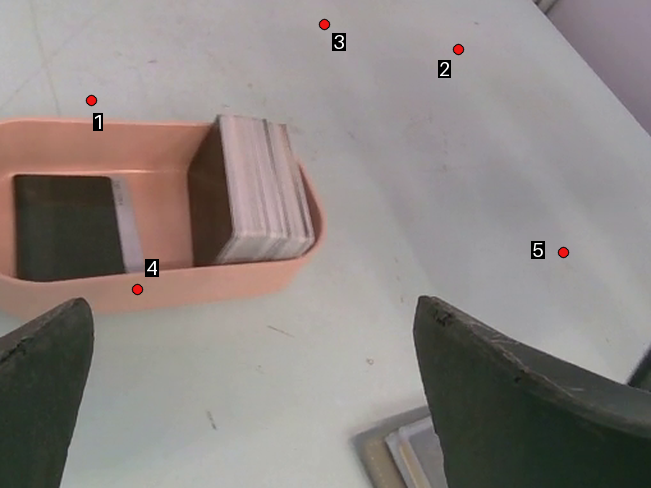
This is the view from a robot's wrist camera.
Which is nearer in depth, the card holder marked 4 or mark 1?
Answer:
The card holder marked 4 is nearer.
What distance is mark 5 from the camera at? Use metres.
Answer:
Depth: 0.48 meters.
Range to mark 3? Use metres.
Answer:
Looks like 0.53 meters.
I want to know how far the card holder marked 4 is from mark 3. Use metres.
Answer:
Just about 0.37 meters.
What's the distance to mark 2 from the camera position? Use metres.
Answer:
Depth: 0.62 meters.
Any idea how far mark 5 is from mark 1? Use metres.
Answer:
It comes to 0.39 meters.
